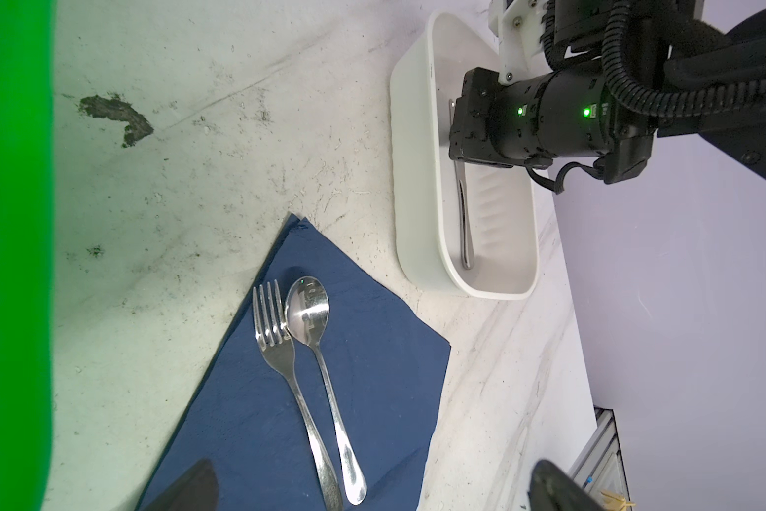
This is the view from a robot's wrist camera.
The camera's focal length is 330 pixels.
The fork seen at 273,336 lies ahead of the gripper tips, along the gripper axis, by 12.7 cm.
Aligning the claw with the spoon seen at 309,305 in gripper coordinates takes 4.5 cm left and 2.4 cm down.
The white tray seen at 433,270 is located 20.8 cm from the end effector's fingertips.
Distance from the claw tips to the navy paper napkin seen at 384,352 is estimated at 19.3 cm.
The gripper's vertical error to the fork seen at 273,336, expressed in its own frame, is 3.9 cm down.
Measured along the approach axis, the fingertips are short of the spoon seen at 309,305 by 14.1 cm.
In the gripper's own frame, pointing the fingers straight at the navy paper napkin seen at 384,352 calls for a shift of 0.8 cm right and 8.6 cm down.
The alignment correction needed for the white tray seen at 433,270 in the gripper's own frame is 5.1 cm right and 2.7 cm down.
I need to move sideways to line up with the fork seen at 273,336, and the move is 6.8 cm left.
